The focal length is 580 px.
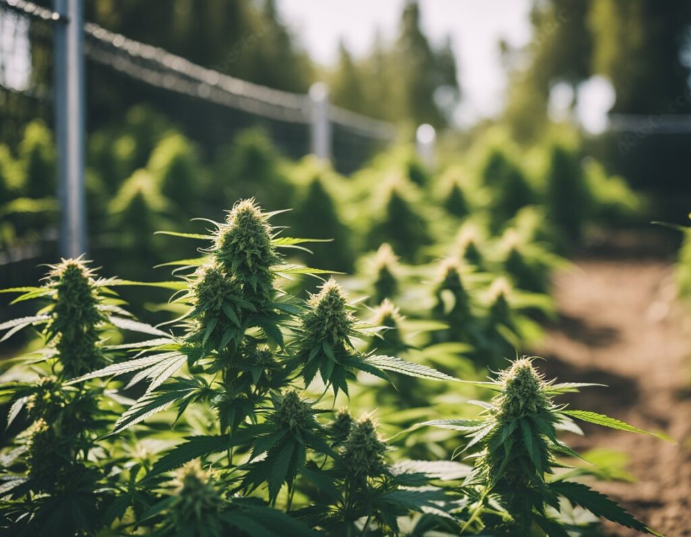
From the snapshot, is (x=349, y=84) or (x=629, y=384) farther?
(x=349, y=84)

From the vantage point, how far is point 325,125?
947 cm

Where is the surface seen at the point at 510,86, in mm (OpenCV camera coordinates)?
(8404, -9264, 29688)

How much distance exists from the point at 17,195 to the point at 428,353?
351 centimetres

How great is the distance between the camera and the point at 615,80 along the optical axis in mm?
20109

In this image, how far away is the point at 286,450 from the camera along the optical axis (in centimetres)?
146

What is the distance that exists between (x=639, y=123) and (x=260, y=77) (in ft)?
38.5

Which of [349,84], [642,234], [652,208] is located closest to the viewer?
[642,234]

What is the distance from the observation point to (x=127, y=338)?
10.7 feet

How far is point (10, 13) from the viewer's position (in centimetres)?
371

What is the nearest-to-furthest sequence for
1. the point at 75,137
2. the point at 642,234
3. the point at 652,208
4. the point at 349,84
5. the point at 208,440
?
the point at 208,440
the point at 75,137
the point at 642,234
the point at 652,208
the point at 349,84

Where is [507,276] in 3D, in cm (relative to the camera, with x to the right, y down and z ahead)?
(119, 6, 427)

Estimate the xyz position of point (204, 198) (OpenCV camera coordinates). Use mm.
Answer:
(-1389, -690, 5754)

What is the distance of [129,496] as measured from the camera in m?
1.52

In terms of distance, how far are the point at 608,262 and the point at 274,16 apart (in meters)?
16.5

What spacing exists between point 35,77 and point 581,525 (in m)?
4.87

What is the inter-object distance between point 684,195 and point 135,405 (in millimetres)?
16911

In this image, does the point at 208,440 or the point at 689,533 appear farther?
the point at 689,533

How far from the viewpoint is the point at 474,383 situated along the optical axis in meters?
1.42

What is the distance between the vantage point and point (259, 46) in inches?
747

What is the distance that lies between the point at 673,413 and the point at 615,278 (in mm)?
4929

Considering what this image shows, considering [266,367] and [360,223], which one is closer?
[266,367]

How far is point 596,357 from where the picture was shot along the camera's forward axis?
5840 mm
